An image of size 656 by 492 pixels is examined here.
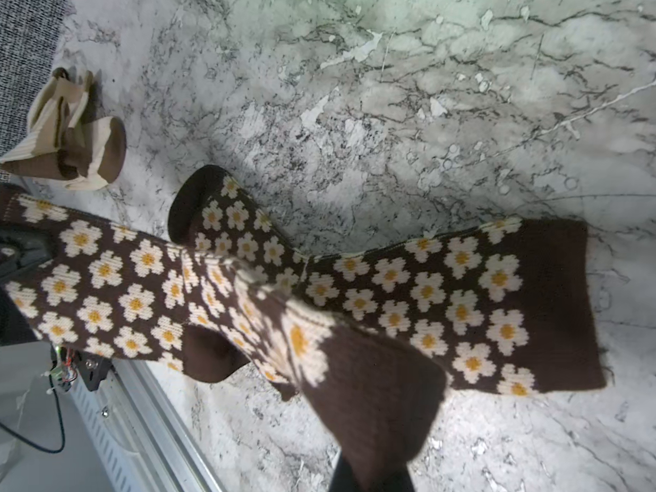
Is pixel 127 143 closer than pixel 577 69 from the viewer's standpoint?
No

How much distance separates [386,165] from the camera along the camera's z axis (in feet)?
0.707

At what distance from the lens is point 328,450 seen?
0.756ft

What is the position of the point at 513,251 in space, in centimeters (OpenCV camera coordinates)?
(8.8, 0.2, 15.9)

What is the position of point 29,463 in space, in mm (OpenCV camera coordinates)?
(-395, 273, 529)

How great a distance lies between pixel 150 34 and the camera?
0.395 metres

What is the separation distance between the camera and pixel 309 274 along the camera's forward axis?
0.731 ft

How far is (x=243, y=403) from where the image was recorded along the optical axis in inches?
11.07

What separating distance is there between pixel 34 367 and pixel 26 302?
1.333 feet

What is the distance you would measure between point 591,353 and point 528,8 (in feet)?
0.517

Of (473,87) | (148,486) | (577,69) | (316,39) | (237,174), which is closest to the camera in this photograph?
(577,69)

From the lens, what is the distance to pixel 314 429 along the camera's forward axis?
9.37 inches

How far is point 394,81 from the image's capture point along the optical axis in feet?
0.705

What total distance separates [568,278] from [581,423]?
2.40 inches

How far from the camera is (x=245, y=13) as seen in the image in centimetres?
30.3

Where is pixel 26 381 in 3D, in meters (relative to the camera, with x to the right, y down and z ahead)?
(-0.410, 0.176, 0.546)

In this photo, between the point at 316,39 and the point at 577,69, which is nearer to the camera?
the point at 577,69

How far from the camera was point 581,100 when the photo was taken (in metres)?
0.153

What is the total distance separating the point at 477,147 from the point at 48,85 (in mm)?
533

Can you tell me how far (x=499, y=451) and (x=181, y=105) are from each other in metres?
0.359

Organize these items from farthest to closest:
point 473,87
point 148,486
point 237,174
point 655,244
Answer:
point 148,486 → point 237,174 → point 473,87 → point 655,244

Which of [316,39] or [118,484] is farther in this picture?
[118,484]

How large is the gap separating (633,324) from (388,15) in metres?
0.207
